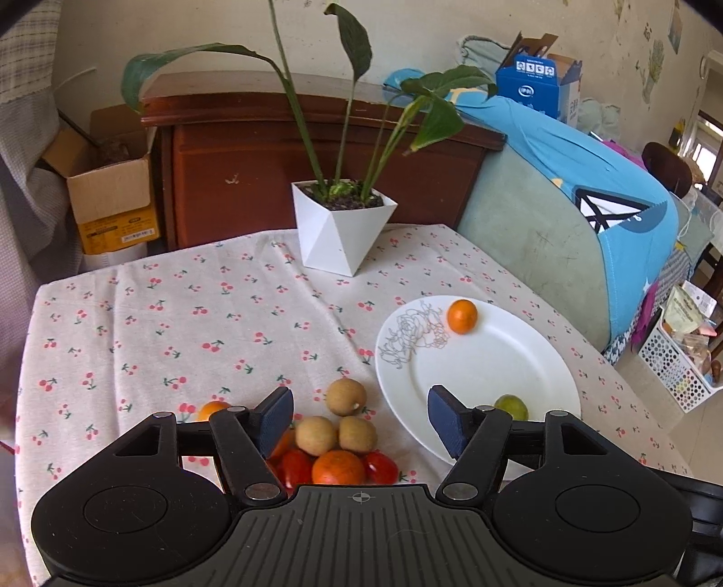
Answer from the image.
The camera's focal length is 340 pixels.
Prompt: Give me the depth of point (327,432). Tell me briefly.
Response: 19.9 cm.

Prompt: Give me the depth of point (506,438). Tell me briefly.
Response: 8.1 cm.

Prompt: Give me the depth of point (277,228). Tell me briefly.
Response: 39.2 cm.

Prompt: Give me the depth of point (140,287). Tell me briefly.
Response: 27.9 cm.

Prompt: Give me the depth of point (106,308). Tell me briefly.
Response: 24.8 cm.

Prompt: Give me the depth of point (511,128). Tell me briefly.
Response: 43.4 cm.

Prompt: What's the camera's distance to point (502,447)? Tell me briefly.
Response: Maybe 7.6 cm.

